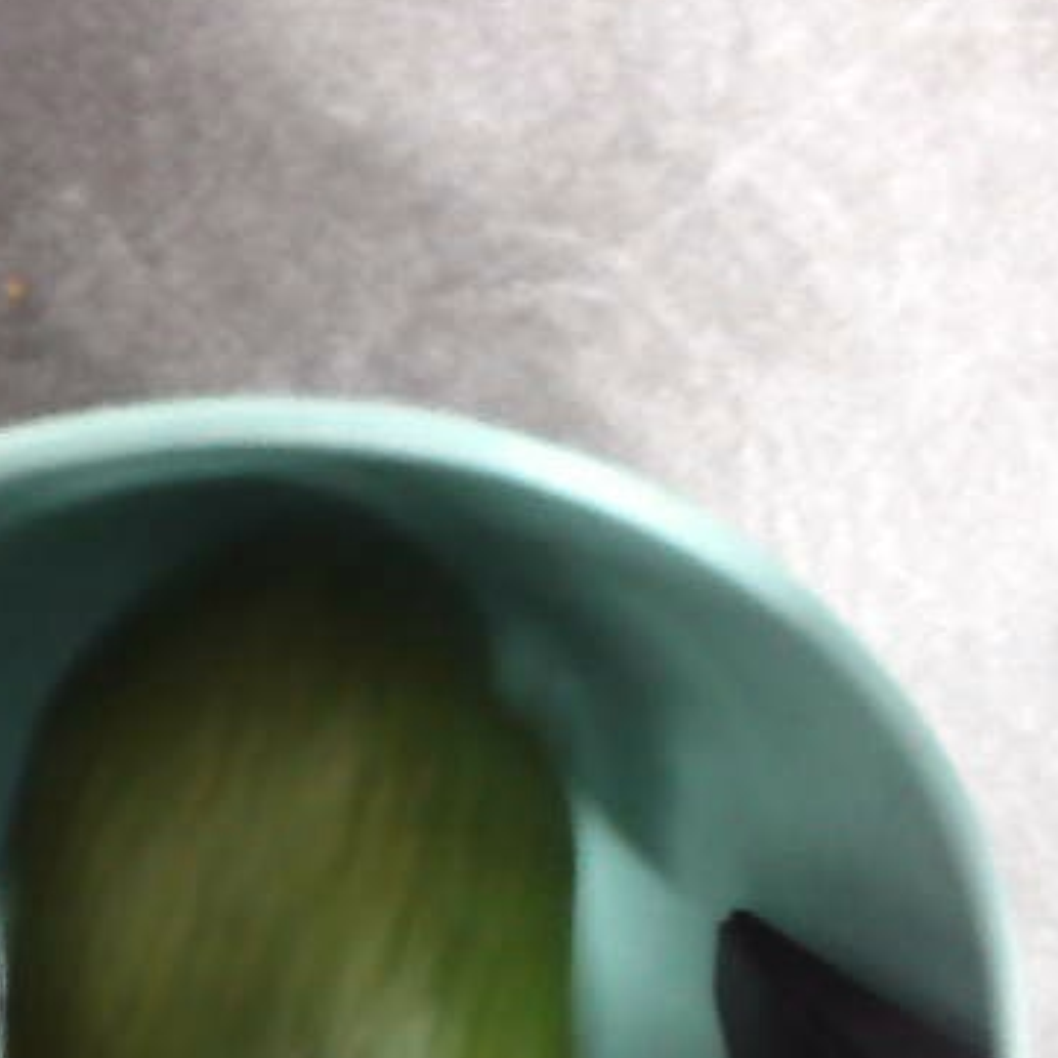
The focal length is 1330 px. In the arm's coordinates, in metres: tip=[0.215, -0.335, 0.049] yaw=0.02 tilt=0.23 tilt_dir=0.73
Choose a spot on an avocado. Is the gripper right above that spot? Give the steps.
Avocado: pixel (294, 959)
Going straight down, the gripper lands at: (369, 957)
Gap right in the image ≈ -0.010 m
Gap up in the image ≈ 0.011 m
Image right, in the arm's axes = (cos(yaw), sin(yaw)) = (cos(0.02), sin(0.02)) = (1.000, 0.020)
Image up, in the arm's axes = (-sin(yaw), cos(yaw)) = (-0.020, 1.000)
Move = gap right × image right + gap up × image up = -0.010 × (1.000, 0.020) + 0.011 × (-0.020, 1.000) = (-0.010, 0.011) m
Goal = tip + move = (0.215, -0.335) + (-0.010, 0.011) = (0.205, -0.324) m
Distance to move = √((-0.010)² + 0.011²) = 0.015 m
Lined up (within 0.02 m)? 0.015 < 0.02, so yes
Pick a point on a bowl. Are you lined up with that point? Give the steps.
Bowl: pixel (719, 640)
Going straight down, the gripper lands at: (369, 957)
Gap right in the image ≈ 0.035 m
Gap up in the image ≈ 0.027 m
Image right, in the arm's axes = (cos(yaw), sin(yaw)) = (cos(0.02), sin(0.02)) = (1.000, 0.020)
Image up, in the arm's axes = (-sin(yaw), cos(yaw)) = (-0.020, 1.000)
Move = gap right × image right + gap up × image up = 0.035 × (1.000, 0.020) + 0.027 × (-0.020, 1.000) = (0.034, 0.028) m
Goal = tip + move = (0.215, -0.335) + (0.034, 0.028) = (0.249, -0.307) m
Distance to move = √(0.034² + 0.028²) = 0.044 m
Lined up (within 0.02 m)? 0.044 ≥ 0.02, so no
